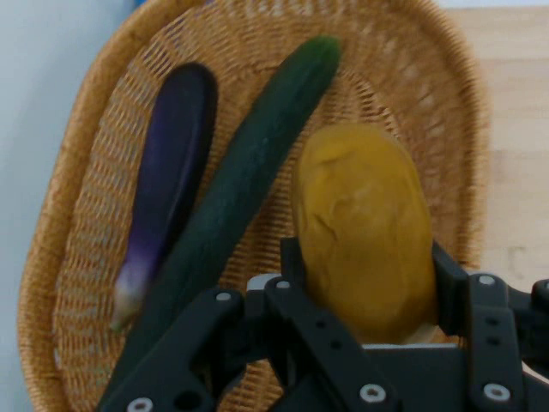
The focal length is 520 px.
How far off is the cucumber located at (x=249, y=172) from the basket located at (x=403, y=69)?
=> 13.2 centimeters
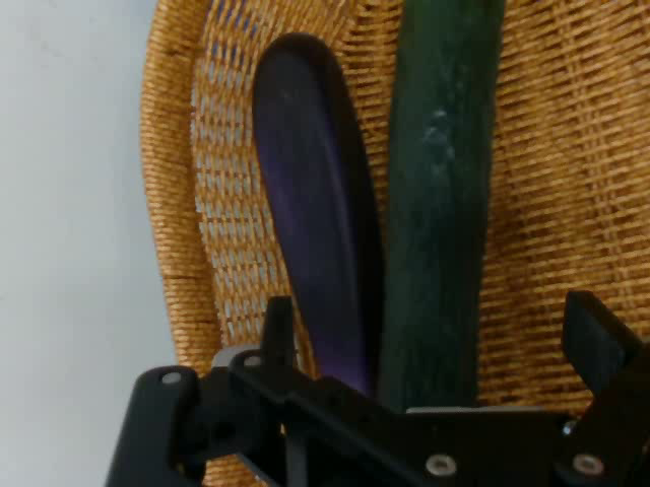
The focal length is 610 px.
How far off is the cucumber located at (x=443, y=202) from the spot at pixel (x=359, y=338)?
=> 6.9 centimeters
